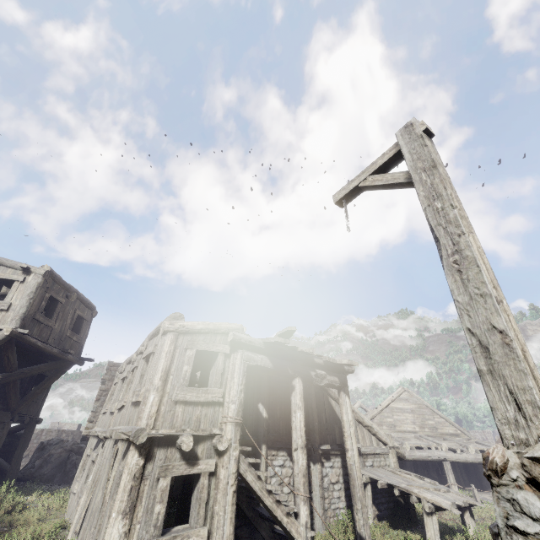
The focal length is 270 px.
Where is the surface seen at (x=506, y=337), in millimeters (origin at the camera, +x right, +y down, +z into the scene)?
(1718, 487, 1960)

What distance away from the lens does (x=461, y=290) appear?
2.32 metres

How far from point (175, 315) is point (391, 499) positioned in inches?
483

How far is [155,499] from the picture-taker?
5.70m

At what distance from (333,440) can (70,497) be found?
10.9m

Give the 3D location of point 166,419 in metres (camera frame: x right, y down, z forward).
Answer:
(-2.48, 3.59, 6.48)

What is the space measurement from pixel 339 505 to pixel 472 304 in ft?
38.5

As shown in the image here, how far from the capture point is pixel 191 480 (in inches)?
306

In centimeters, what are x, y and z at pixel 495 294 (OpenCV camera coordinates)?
(181, 19, 216)

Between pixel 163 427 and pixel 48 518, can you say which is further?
pixel 48 518

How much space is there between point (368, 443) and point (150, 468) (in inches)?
400

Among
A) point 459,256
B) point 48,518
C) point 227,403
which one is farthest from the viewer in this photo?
point 48,518

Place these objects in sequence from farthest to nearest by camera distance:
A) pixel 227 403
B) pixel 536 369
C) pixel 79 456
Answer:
pixel 79 456, pixel 227 403, pixel 536 369

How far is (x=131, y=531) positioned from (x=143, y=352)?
16.0ft

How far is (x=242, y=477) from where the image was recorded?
6.86m

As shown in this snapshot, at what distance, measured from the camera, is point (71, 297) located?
13.5 meters

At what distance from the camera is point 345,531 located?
8.80 m

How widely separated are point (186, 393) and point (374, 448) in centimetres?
994

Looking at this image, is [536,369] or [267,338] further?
[267,338]

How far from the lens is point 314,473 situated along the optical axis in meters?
10.1

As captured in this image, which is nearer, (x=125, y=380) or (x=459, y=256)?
(x=459, y=256)

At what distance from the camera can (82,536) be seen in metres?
6.71

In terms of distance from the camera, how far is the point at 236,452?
682cm
